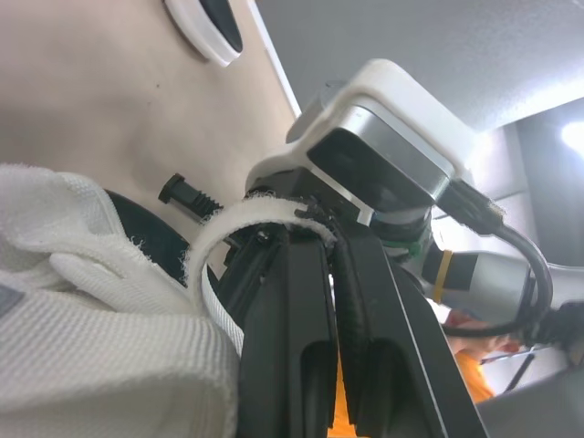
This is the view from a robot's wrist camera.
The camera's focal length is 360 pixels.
camera range to the spot at (x=117, y=273): 0.097 m
true distance the spot at (x=166, y=122) to the spot at (x=55, y=286): 0.144 m
the spot at (x=166, y=122)/the spot at (x=55, y=286) closer to camera: the spot at (x=55, y=286)
the spot at (x=119, y=288) depth value: 0.094 m
depth of the spot at (x=30, y=244): 0.088 m
the spot at (x=129, y=253) depth (from camera): 0.103 m
camera depth of the spot at (x=315, y=223): 0.087 m
